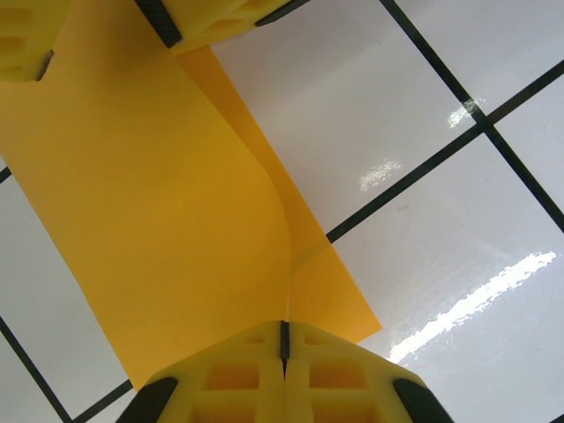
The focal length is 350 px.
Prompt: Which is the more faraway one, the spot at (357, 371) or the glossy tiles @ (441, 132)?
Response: The glossy tiles @ (441, 132).

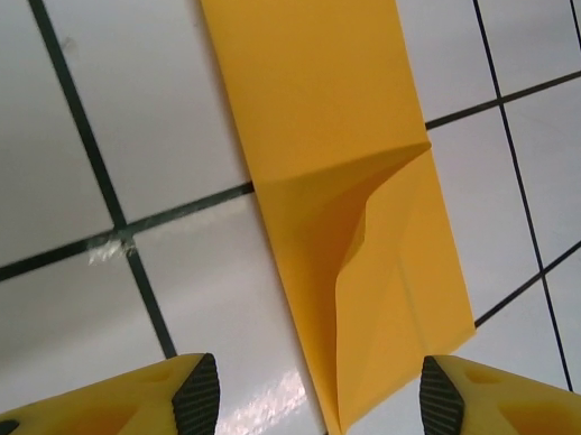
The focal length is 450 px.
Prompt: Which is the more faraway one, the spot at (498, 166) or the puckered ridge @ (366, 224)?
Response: The spot at (498, 166).

